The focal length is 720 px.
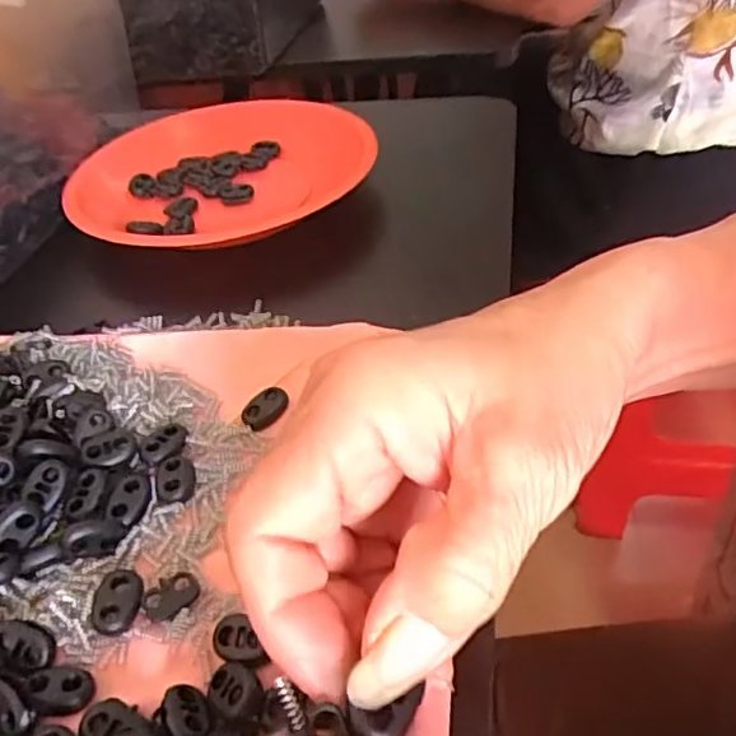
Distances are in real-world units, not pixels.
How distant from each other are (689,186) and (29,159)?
624 mm

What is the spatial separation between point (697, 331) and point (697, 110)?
0.59m

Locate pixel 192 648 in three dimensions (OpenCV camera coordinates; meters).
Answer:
(-0.056, 0.089, 0.228)

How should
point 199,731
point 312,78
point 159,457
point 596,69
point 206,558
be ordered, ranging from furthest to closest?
1. point 596,69
2. point 312,78
3. point 159,457
4. point 206,558
5. point 199,731

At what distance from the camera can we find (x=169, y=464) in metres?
0.28

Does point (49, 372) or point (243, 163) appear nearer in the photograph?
point (49, 372)

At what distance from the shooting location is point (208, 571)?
0.832 feet

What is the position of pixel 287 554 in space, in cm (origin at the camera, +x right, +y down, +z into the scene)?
(-1.8, 4.1, 15.6)

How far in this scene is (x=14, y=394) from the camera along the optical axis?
1.033 ft

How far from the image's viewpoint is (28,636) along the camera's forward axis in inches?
9.01

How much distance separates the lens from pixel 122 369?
333mm

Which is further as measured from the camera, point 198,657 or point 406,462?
point 198,657

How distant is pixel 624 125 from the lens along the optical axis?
0.76 m

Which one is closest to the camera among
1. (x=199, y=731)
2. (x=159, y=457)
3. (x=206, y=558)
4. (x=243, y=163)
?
(x=199, y=731)

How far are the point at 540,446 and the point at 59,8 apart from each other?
2.197 feet

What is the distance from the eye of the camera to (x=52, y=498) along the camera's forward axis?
0.26 m

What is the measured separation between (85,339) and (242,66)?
1.281 feet

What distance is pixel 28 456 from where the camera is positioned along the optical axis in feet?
0.89

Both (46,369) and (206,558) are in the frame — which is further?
(46,369)

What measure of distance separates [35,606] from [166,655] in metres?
0.05

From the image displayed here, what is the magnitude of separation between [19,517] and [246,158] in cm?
31.6

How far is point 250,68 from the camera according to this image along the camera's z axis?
2.133 feet

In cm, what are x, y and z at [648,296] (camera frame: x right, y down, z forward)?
(7.9, -2.0, 20.0)
